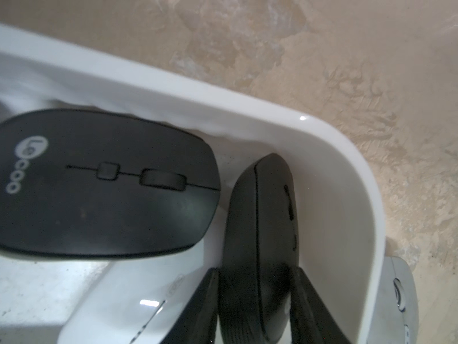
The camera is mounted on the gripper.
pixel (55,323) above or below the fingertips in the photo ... below
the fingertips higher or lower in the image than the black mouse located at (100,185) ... lower
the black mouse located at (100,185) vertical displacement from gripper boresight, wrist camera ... 0.051 m up
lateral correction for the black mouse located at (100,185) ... 0.058 m to the left
